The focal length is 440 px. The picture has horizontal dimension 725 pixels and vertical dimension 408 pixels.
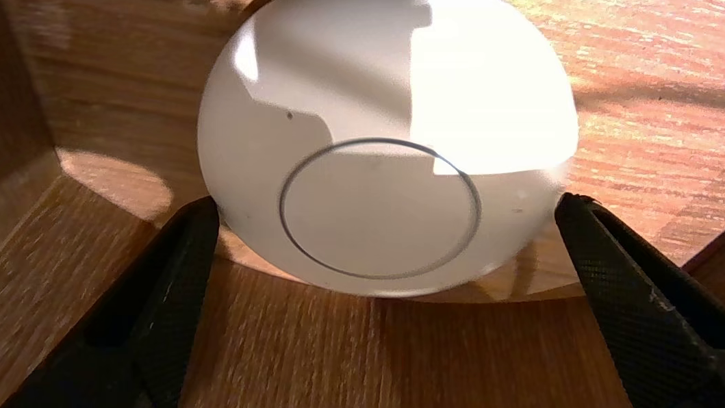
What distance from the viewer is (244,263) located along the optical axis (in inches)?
7.72

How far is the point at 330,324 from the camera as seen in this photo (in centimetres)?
19.8

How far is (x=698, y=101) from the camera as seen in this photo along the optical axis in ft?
0.45

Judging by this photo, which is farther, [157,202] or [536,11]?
[157,202]

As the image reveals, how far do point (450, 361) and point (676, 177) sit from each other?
0.365 ft

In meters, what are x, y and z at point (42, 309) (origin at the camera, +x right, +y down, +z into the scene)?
(-0.108, 0.036, 0.142)

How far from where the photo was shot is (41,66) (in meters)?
0.13

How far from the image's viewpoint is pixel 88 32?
0.410 ft

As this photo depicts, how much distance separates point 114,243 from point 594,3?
17.9 cm

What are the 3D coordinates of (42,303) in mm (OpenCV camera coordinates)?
(-109, 34, 142)

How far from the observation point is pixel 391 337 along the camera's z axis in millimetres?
201

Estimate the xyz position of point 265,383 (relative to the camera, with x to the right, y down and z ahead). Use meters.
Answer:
(-0.039, 0.071, 0.171)

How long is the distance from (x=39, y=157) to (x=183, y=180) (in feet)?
0.16

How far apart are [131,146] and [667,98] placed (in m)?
0.17

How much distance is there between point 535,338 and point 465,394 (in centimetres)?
4.2

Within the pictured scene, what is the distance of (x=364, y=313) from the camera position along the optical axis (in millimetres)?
206

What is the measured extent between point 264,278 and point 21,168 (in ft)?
0.33

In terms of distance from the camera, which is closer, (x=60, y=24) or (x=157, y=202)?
(x=60, y=24)

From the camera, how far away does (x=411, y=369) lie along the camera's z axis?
0.19 m

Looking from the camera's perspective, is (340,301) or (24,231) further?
(340,301)

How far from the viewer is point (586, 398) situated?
0.576 ft
